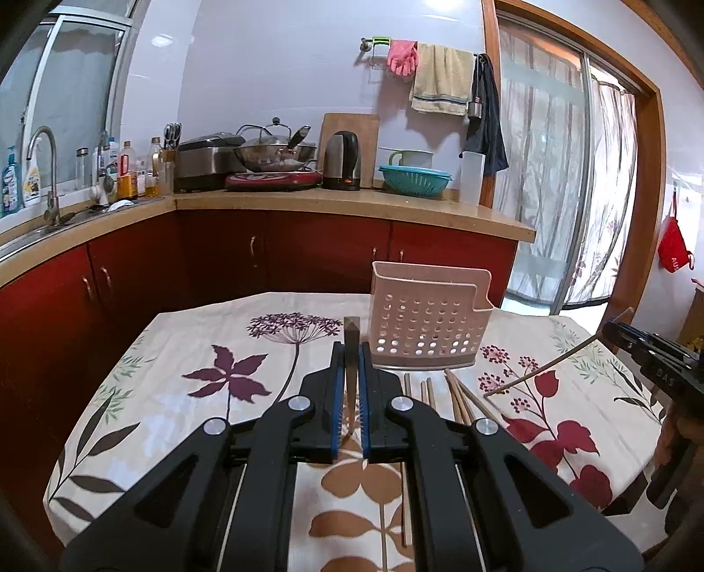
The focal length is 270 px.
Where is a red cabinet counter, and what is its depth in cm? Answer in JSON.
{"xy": [308, 207], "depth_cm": 70.1}
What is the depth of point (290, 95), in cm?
106.6
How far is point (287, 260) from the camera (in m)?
0.786
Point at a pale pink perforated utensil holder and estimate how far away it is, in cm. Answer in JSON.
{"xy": [429, 324], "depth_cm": 35.8}
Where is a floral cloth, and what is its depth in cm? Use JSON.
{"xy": [198, 387], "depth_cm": 31.1}
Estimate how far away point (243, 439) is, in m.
0.060
